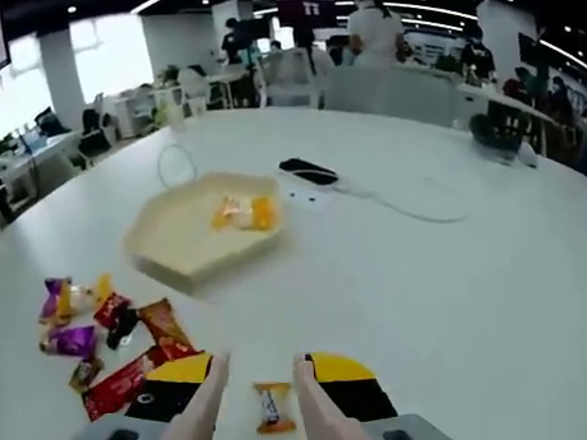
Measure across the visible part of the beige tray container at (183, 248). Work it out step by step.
Physical span ≈ 22.1 cm
Edge pixels: (135, 266), (278, 187)
Apparent span = sqrt((278 - 135)^2 + (266 - 187)^2) = 163 px
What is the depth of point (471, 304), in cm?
20.4
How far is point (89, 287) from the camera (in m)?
0.269
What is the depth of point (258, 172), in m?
0.489
